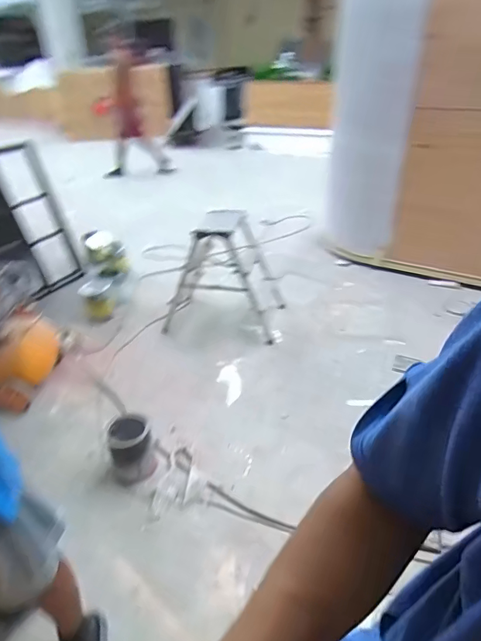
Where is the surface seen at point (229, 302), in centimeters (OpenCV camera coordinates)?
(-5.8, -9.1, 219.6)

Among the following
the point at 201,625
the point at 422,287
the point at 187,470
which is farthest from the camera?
the point at 422,287

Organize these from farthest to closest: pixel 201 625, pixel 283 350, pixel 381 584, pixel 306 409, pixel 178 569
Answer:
1. pixel 283 350
2. pixel 306 409
3. pixel 178 569
4. pixel 201 625
5. pixel 381 584

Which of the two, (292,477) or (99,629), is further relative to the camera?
(292,477)

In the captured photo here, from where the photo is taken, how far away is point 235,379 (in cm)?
203.8

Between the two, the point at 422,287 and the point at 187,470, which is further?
the point at 422,287

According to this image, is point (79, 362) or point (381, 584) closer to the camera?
point (381, 584)

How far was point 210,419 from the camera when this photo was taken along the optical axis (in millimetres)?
1812

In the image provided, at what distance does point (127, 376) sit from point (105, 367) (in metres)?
0.19

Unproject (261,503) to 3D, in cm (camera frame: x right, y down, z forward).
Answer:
(7.3, 64.1, 150.5)

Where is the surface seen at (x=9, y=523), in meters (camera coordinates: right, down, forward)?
(-0.426, 0.374, 0.792)

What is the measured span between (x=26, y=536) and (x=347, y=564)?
29.25 inches

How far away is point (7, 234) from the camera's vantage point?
2595 millimetres

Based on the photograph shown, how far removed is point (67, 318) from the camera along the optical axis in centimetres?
236.5

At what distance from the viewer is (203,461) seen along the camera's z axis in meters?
1.66

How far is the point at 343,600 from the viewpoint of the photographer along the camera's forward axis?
0.32m

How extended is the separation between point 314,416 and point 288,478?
33.9 centimetres

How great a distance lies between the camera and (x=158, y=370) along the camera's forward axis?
7.292ft

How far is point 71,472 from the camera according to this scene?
5.167ft

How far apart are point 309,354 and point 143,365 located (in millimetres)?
854

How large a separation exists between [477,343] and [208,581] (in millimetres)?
1354

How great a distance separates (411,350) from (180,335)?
120.7 centimetres

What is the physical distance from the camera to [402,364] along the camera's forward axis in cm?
210.1
